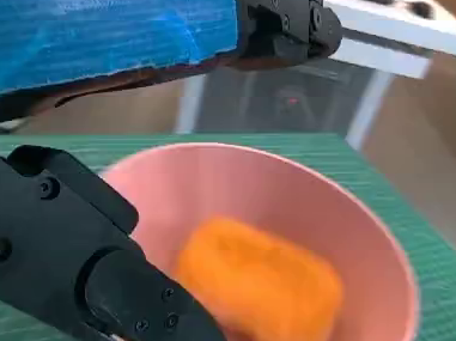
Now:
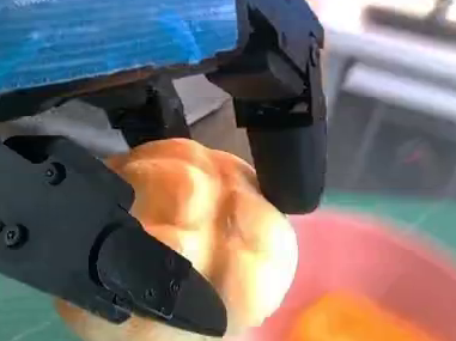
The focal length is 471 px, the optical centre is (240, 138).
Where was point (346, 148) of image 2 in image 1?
[228, 97]
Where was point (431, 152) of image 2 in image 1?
[307, 94]
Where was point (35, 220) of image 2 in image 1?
on the gripper
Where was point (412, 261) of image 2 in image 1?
[289, 187]
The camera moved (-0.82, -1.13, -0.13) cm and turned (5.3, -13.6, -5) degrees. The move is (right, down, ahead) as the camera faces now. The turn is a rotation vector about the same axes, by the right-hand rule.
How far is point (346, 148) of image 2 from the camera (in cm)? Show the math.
In image 1: (228, 97)
Lens distortion: small
Without the rotation = (228, 97) rotated by (-5.3, 13.6, 5) degrees = (343, 144)
Disparity in y = 144 - 148 = -4 px, too small to triangulate
Estimated depth ~ 147.5 cm
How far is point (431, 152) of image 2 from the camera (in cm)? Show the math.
In image 1: (307, 94)
Lens distortion: small
Without the rotation = (307, 94) rotated by (-5.3, 13.6, 5) degrees = (429, 148)
Disparity in y = 148 - 152 = -4 px, too small to triangulate
Estimated depth ~ 139.4 cm
